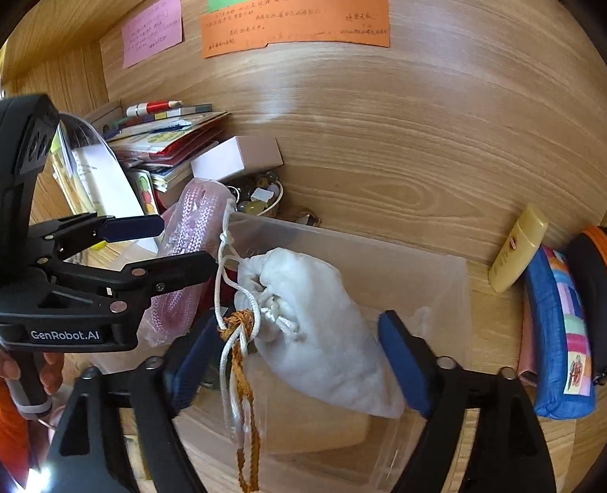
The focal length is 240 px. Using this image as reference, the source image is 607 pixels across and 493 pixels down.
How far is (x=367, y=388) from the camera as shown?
0.299ft

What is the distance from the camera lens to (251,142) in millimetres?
216

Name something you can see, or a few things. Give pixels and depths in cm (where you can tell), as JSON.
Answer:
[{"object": "yellow tube", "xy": [517, 245]}, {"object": "clear plastic bin", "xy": [419, 273]}, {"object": "blue pouch", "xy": [560, 336]}, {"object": "white drawstring pouch", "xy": [321, 336], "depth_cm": 9.0}]

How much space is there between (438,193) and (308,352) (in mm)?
217

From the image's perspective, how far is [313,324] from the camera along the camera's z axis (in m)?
0.09

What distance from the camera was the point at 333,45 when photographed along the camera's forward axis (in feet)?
0.55

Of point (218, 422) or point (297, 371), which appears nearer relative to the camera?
point (297, 371)

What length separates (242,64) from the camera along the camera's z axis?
0.670 ft

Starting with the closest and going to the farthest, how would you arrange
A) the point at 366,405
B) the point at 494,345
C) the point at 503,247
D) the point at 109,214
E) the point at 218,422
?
the point at 366,405 → the point at 218,422 → the point at 494,345 → the point at 503,247 → the point at 109,214

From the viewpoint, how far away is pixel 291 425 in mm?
90

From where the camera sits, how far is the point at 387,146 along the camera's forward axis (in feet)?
0.71

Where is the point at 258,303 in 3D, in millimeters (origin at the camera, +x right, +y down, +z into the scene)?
(-19, 24, 98)

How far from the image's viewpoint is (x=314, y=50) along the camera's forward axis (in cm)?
17.5

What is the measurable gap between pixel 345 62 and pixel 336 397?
25.3 centimetres

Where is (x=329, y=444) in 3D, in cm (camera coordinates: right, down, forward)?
(1.4, 9.8, 9.0)

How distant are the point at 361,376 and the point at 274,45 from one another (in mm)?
280

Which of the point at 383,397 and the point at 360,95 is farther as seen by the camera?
the point at 360,95

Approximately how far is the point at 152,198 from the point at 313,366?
233 mm
